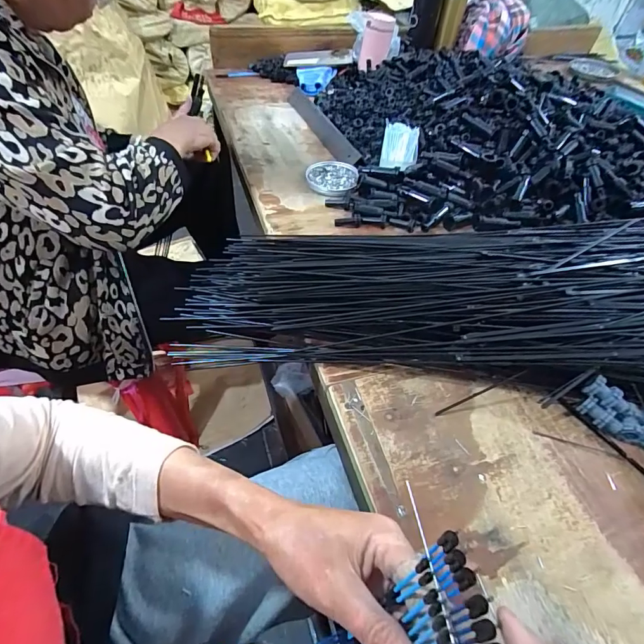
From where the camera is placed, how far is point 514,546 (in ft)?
1.095

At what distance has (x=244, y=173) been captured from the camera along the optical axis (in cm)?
67.8

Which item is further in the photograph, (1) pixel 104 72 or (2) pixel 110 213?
(1) pixel 104 72

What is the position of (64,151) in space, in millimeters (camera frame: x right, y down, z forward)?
(-287, -191, 444)

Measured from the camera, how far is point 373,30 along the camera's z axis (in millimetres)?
893

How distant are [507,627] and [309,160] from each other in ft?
2.277

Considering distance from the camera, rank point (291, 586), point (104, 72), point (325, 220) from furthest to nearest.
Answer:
1. point (104, 72)
2. point (325, 220)
3. point (291, 586)

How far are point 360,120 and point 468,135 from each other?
218 mm

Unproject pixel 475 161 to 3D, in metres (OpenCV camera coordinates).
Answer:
(0.241, -0.254, 0.642)

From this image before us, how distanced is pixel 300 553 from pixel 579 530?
251 millimetres

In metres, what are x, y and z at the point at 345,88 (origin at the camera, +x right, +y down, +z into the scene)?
(0.051, -0.507, 0.873)

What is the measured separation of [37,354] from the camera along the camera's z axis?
24.85 inches

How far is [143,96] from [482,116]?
1.568m

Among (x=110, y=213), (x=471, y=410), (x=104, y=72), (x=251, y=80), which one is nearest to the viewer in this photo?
(x=471, y=410)

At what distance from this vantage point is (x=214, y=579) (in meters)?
0.367

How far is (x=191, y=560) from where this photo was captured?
0.375m

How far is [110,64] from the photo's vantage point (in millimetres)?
1602

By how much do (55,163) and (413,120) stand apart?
595 mm

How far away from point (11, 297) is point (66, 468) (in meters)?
0.382

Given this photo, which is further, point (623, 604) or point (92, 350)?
point (92, 350)

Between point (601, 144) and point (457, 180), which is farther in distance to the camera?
point (601, 144)

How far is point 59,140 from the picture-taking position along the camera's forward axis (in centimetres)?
44.6

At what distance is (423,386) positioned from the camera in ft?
1.405
